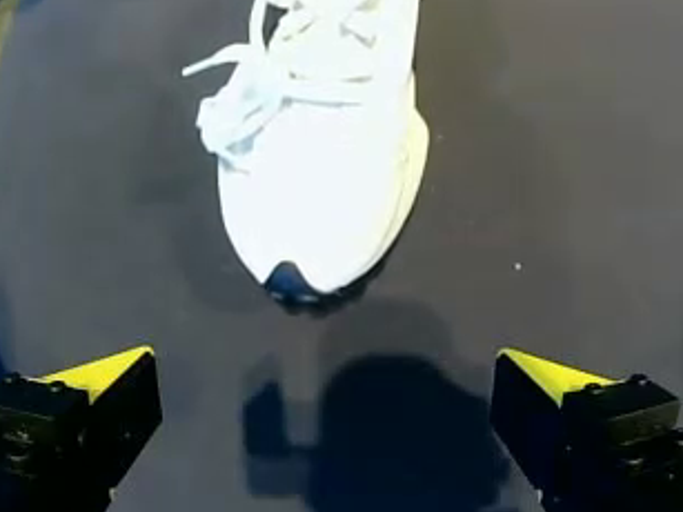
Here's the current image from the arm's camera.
**Question:** How much extra depth does the surface at (381, 461) have over the surface at (27, 428) (mm)? Leave out the unit.
**Answer:** 166

**Question:** How much extra depth does the surface at (125, 277) have over the surface at (421, 459) (mm)? Leave out the unit.
**Answer:** 35

**Question:** Measure the straight-line distance from the surface at (421, 459) to the surface at (381, 461). Use mm. Leave out the unit.
**Answer:** 21

**Question:** Judging from the image, how far is the surface at (552, 323) from the surface at (125, 277) (mm)? Leave out the unit.
**Answer:** 248

**Question:** Work out how far the surface at (345, 352) is from the camera's viewpoint. Use mm. Leave out the unit.
**Answer:** 245

**Question:** How far does the surface at (183, 352) lie from the point of view of this shot (mm)? Leave out the unit.
**Answer:** 253

**Question:** need distance the surface at (183, 352) to the surface at (345, 352)
Use mm. Leave out the unit.
**Answer:** 92

